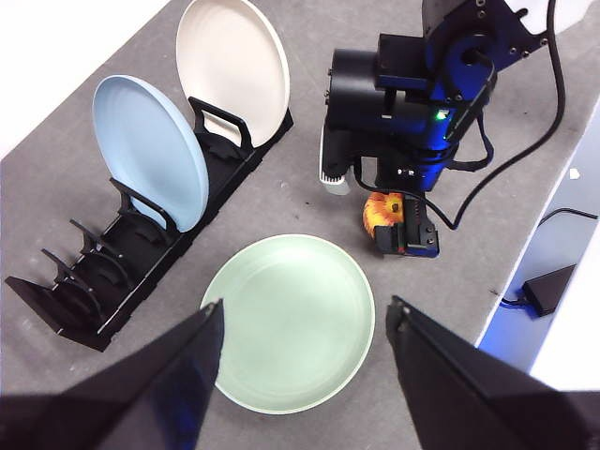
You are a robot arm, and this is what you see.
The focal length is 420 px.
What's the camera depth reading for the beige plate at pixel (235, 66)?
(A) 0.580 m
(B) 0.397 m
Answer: (A)
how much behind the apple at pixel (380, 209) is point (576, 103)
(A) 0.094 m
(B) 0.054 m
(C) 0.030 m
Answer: (A)
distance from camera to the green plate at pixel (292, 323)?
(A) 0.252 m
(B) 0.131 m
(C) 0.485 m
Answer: (C)
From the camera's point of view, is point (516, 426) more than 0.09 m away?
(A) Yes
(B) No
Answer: (B)
